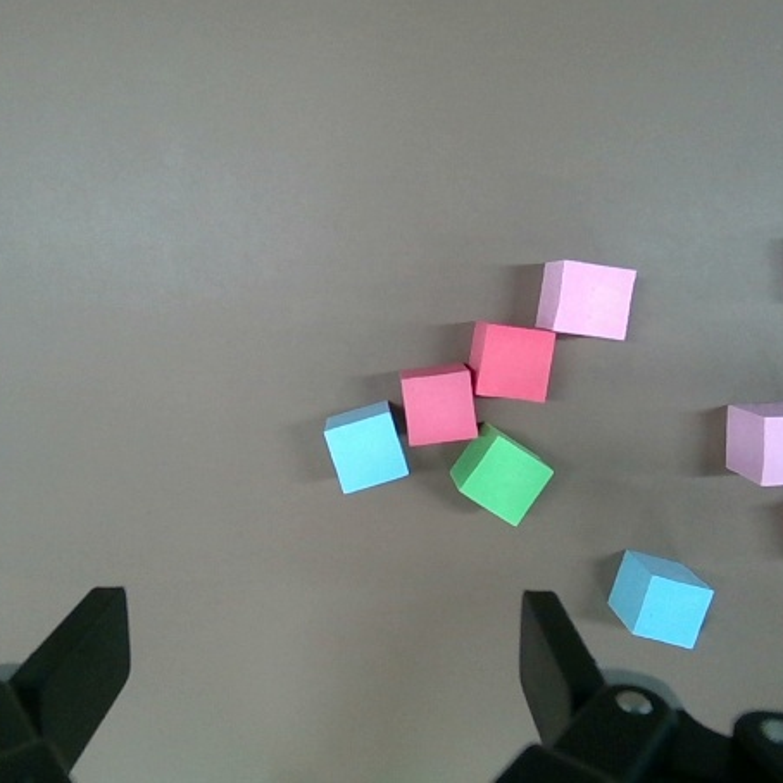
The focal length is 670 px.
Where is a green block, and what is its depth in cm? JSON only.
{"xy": [501, 473], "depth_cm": 58.3}
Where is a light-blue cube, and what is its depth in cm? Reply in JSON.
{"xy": [657, 597], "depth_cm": 59.9}
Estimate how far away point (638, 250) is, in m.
0.62
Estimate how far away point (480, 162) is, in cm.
60.6
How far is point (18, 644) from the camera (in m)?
0.67
